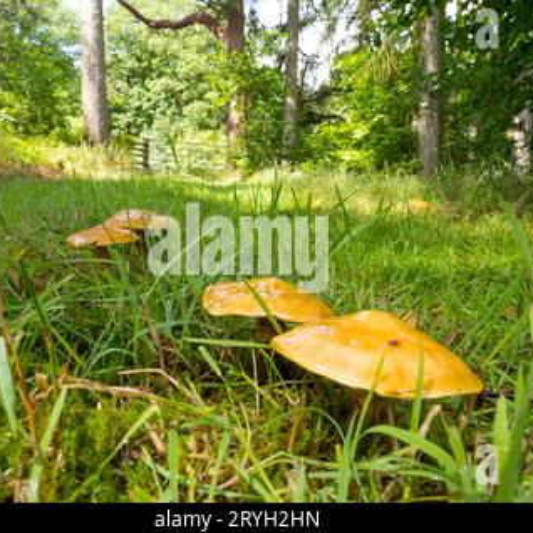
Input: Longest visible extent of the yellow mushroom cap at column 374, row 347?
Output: approximately 8.8 cm
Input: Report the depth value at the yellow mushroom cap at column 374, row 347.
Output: approximately 24.4 cm
